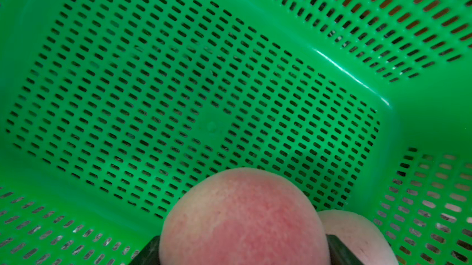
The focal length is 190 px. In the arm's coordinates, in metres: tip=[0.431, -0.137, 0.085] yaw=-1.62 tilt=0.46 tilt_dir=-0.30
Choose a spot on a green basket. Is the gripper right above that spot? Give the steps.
Green basket: at (181, 87)
Going straight down, the gripper lands at: (235, 199)
Gap right in the picture ≈ -0.043 m
Gap up in the picture ≈ 0.088 m
Picture right, in the arm's axes = (cos(yaw), sin(yaw)) = (cos(-1.62), sin(-1.62)) = (-0.049, -0.999)
Picture up, in the arm's axes = (-sin(yaw), cos(yaw)) = (0.999, -0.049)
Move = gap right * picture right + gap up * picture up = -0.043 * (-0.049, -0.999) + 0.088 * (0.999, -0.049) = (0.090, 0.039) m
Target = tip + move = (0.431, -0.137) + (0.090, 0.039) = (0.521, -0.098) m
Length of the move = sqrt(0.090^2 + 0.039^2) = 0.098 m
Lined up (within 0.02 m)? 0.098 >= 0.02, so no
